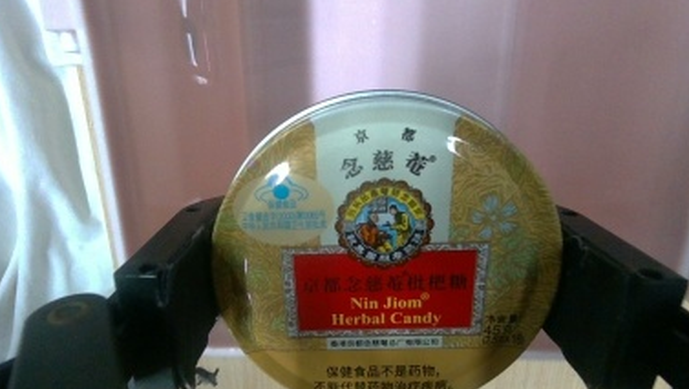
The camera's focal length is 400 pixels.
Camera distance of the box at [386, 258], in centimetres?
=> about 7.7 cm
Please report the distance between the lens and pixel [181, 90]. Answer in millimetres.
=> about 221 mm
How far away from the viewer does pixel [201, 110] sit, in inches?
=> about 8.8 in
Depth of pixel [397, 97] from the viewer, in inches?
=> about 2.8 in
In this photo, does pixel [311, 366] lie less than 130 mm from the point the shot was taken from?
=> yes
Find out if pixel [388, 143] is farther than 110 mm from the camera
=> no
